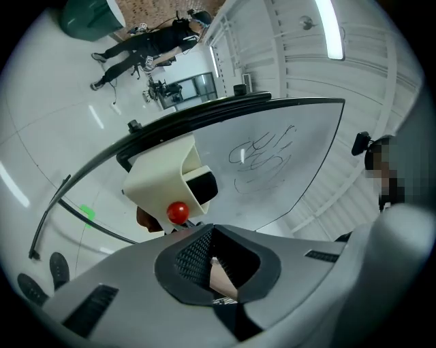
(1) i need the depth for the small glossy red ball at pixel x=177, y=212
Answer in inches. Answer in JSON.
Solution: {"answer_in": 4.7}
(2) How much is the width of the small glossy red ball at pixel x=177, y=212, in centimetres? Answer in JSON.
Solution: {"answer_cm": 2.8}
